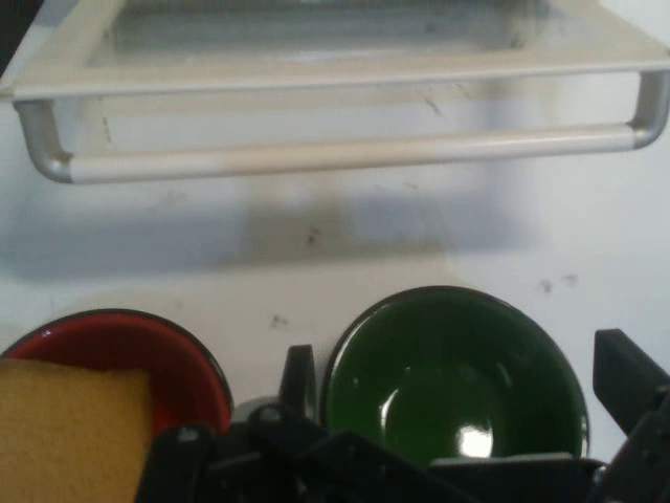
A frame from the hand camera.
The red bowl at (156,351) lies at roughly 39 cm from the camera.
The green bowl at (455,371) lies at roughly 43 cm from the camera.
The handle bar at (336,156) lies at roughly 37 cm from the camera.
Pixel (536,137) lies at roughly 37 cm from the camera.
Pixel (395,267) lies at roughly 47 cm from the camera.
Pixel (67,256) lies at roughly 47 cm from the camera.
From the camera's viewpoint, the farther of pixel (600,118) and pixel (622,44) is pixel (600,118).
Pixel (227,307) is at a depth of 45 cm.
